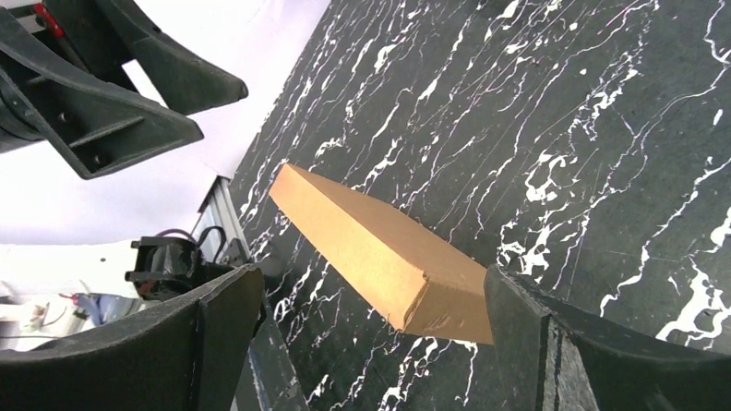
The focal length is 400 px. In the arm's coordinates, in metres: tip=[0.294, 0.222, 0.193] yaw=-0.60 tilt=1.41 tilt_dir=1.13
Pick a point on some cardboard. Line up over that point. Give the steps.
Cardboard: pixel (416, 279)
Spot straight below the gripper: (564, 337)
Error right in the picture: about -0.016 m
Error up in the picture: about 0.013 m
Picture right, in the arm's axes = (cos(yaw), sin(yaw)) = (cos(-0.60), sin(-0.60)) = (0.825, -0.565)
Picture up, in the arm's axes = (-sin(yaw), cos(yaw)) = (0.565, 0.825)
Move = error right * picture right + error up * picture up = -0.016 * (0.825, -0.565) + 0.013 * (0.565, 0.825) = (-0.006, 0.020) m
Target = tip + move = (0.294, 0.222) + (-0.006, 0.020) = (0.288, 0.242) m
Distance to move = sqrt((-0.006)^2 + 0.020^2) = 0.021 m
Lined up already (within 0.02 m)? 0.021 >= 0.02, so no
